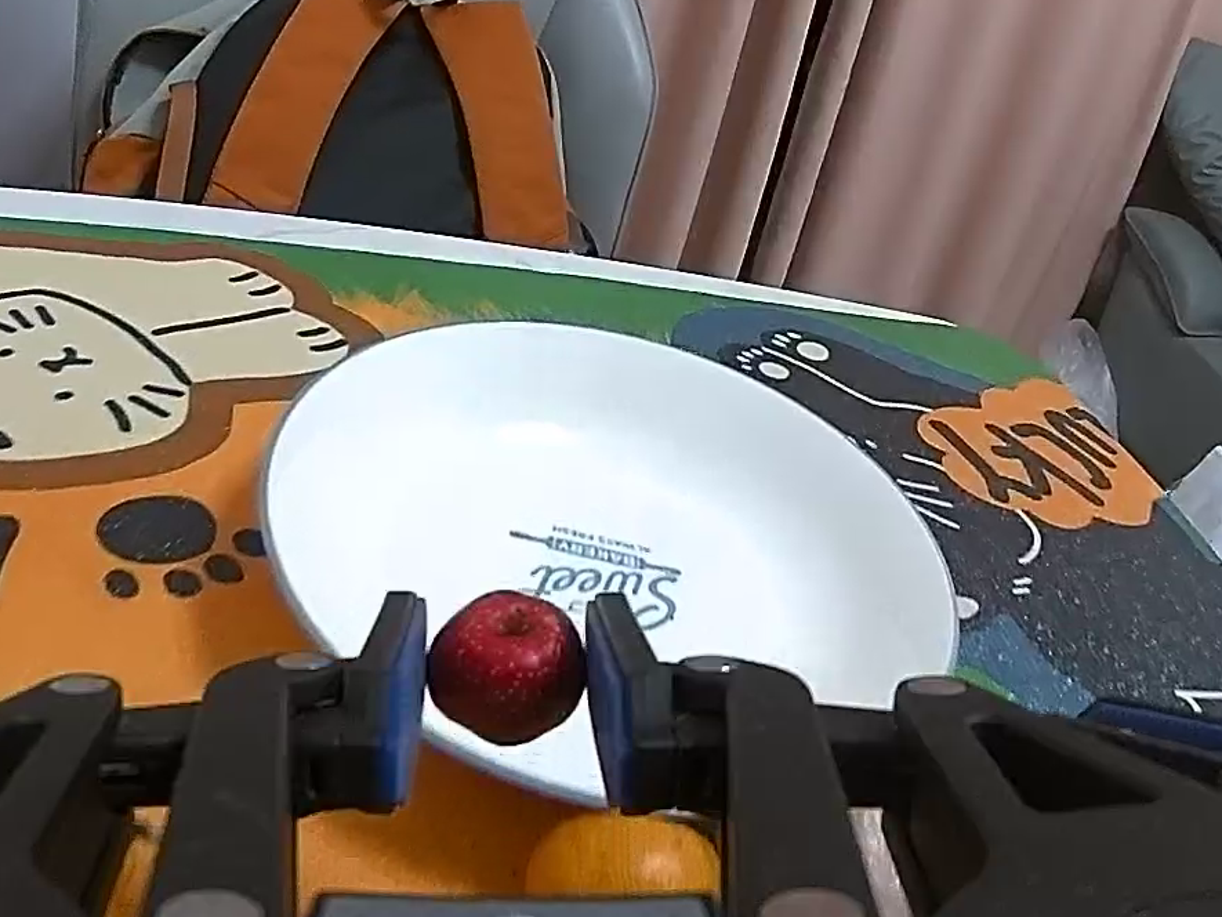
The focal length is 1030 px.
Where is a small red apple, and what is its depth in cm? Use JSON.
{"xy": [510, 651], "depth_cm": 13.0}
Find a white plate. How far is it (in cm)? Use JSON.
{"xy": [449, 464], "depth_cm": 33.4}
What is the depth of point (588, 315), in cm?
48.3
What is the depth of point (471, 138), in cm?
73.1
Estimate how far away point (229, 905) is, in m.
0.061
